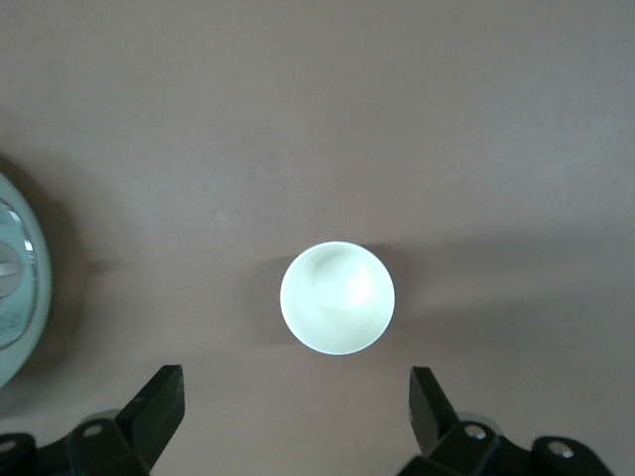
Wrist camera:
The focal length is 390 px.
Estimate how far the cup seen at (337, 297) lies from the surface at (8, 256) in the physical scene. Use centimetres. About 25 centimetres, straight-line.
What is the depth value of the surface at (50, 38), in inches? It's about 14 inches away.
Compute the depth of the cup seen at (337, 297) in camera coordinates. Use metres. Approximately 0.34 metres.
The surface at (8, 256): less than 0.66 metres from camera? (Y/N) Y.
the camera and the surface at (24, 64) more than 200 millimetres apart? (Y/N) Y.
